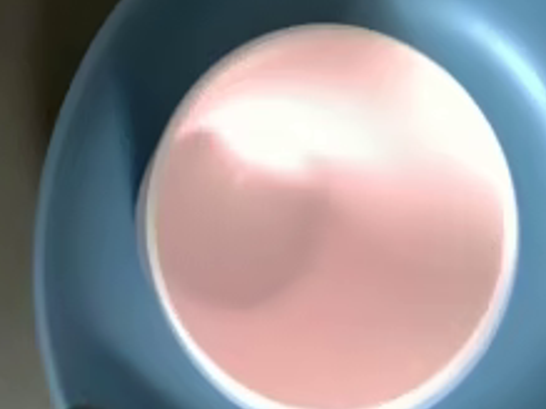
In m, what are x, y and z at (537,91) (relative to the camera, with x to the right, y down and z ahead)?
(0.087, -0.037, 0.260)

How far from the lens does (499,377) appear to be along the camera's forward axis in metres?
0.264

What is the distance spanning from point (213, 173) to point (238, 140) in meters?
0.012

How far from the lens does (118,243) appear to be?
8.49 inches

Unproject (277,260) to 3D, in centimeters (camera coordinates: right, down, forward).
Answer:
(0.2, 1.6, 24.2)

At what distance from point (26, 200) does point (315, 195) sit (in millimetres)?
82

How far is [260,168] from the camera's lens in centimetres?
23.9

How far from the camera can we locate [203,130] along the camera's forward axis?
0.757ft

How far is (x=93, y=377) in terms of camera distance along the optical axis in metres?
0.197

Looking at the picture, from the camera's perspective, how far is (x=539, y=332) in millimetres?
266

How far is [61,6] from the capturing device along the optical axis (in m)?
0.226

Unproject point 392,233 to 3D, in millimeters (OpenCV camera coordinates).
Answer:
(37, 9, 250)

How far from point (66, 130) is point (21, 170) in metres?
0.052

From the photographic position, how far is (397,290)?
0.822 feet

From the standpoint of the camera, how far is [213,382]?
23.4 cm

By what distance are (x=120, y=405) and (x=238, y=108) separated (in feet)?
0.280
